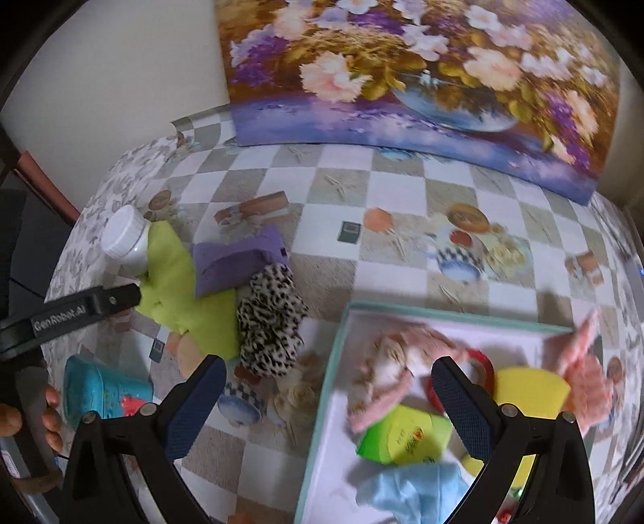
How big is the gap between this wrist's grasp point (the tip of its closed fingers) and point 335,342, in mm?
44

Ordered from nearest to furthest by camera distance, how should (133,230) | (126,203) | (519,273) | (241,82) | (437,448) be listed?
(437,448)
(133,230)
(519,273)
(241,82)
(126,203)

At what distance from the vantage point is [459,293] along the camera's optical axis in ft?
0.672

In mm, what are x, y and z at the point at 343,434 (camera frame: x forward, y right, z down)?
(170, 14, 119)

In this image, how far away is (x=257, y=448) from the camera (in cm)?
17.4

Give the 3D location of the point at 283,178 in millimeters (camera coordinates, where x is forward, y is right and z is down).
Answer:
(284, -53, -131)

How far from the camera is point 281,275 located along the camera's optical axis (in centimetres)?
18.2

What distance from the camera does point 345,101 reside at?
0.813ft

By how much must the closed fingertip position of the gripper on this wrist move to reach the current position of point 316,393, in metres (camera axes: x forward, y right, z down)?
(0.060, -0.010, 0.053)

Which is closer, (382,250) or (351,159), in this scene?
(382,250)

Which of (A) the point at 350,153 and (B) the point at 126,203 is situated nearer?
(A) the point at 350,153

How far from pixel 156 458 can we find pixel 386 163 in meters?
0.328

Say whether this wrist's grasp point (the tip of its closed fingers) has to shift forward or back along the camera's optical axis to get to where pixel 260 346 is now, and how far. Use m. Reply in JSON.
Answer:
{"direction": "forward", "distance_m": 0.058}

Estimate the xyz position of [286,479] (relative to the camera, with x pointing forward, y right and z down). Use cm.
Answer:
(16.0, -3.4, 16.6)

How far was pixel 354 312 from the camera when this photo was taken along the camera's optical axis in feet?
0.637

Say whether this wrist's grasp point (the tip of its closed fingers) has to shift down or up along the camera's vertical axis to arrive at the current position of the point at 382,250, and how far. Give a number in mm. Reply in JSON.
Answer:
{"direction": "up", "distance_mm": 69}

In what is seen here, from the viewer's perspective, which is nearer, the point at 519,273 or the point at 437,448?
the point at 437,448

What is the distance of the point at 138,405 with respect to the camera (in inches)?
6.68

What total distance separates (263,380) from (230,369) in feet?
0.109

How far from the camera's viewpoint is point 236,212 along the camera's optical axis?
27.3 cm

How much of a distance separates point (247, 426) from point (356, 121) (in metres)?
0.359

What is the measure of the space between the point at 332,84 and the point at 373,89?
0.167 feet

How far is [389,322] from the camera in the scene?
7.83 inches

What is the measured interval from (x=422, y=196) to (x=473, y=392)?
0.230 m

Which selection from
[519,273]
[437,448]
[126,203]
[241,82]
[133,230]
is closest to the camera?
[437,448]

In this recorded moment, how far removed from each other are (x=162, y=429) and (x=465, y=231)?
282mm

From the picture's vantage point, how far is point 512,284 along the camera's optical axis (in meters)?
0.200
